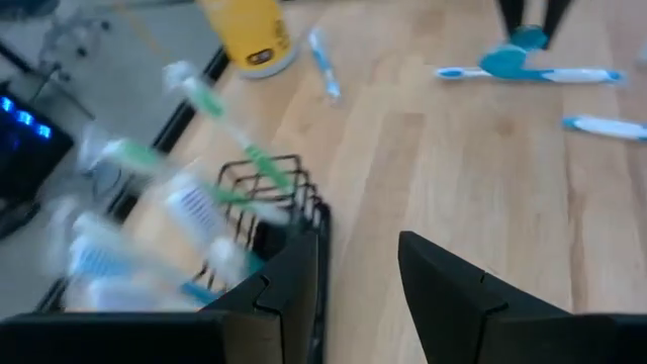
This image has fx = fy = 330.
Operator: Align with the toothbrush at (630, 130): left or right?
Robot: That's right.
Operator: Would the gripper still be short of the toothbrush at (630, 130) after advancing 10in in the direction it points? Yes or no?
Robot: no
